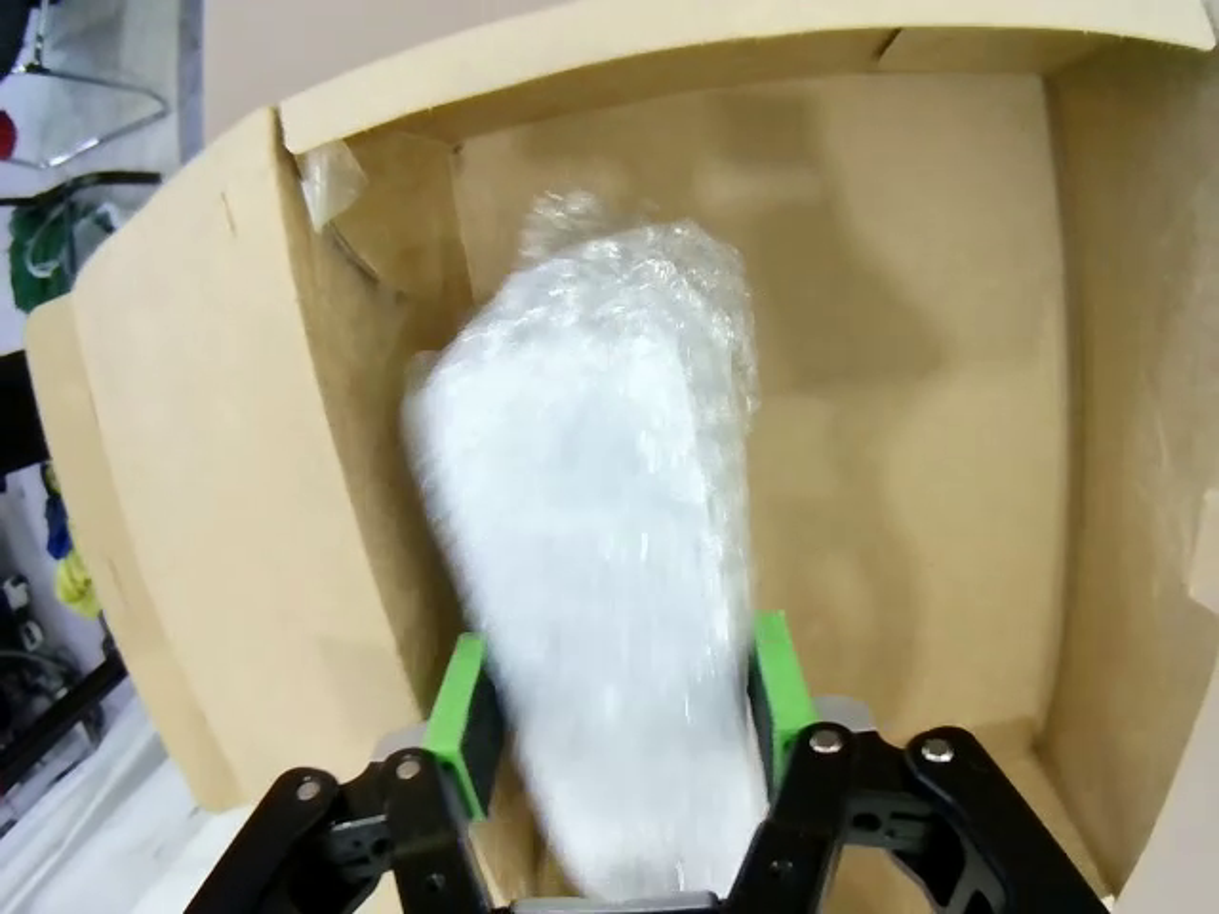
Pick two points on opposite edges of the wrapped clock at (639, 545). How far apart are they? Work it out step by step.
Actual span ~ 6.0 cm
Edge pixels: (444, 551), (746, 543)
Span in the image = sqrt((746 - 444)**2 + (551 - 543)**2) = 302 px
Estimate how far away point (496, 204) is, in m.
0.190
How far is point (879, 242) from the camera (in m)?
0.178
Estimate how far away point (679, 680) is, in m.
0.129
